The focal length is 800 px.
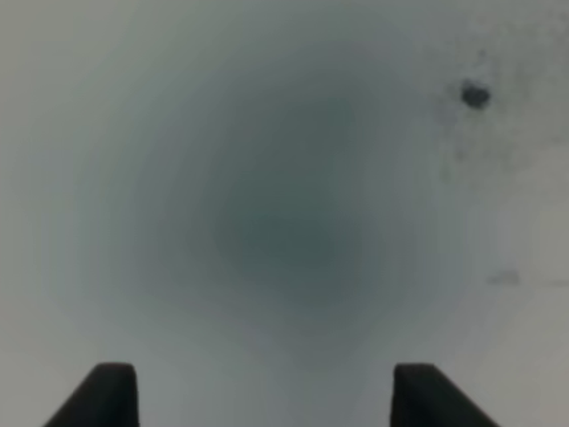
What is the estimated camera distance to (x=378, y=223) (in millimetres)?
329

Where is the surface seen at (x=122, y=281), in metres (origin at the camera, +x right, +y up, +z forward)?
(-0.067, -0.028, 0.331)

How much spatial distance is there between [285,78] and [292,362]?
0.381ft

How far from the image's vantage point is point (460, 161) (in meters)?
0.329

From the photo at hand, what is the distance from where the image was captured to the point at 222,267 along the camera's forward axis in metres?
0.330

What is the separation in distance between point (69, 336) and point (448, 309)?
15.6 cm

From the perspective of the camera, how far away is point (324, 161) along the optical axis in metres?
0.329

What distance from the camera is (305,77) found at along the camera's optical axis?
1.076 feet

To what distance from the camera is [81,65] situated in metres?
0.329

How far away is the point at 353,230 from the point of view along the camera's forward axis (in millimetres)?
330

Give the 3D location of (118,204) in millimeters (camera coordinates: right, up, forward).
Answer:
(-69, 4, 330)

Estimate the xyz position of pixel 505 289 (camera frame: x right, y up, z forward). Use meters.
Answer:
(0.089, -0.030, 0.329)

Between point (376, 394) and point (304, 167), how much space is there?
96 millimetres

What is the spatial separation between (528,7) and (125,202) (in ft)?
0.592

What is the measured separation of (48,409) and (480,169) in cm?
20.3

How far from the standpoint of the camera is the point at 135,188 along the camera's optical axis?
33.0cm

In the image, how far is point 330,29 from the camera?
12.89 inches

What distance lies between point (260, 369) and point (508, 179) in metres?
0.126
